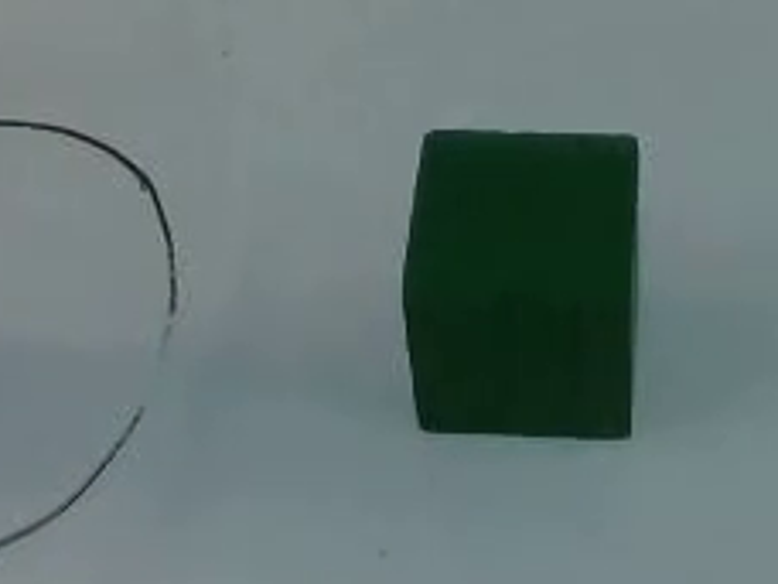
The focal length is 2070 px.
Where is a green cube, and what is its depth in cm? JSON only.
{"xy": [516, 281], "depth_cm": 43.0}
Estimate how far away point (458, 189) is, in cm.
44.7
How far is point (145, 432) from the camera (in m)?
0.478
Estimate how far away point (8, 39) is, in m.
0.569
